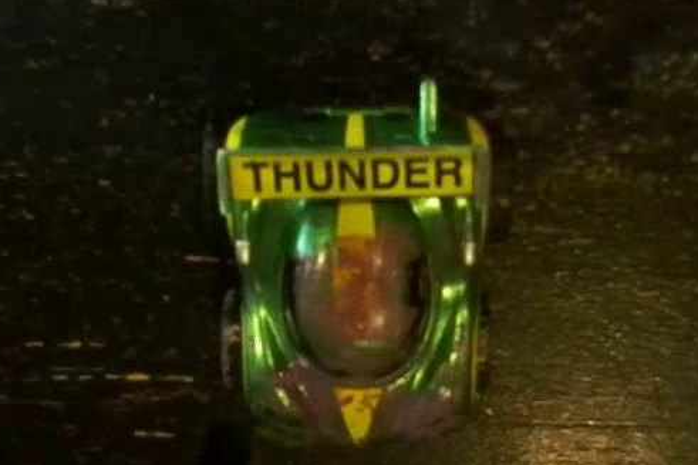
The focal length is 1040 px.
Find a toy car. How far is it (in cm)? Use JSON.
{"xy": [350, 184], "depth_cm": 20.6}
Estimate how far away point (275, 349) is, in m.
0.218
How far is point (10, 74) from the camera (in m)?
0.239
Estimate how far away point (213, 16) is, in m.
0.233
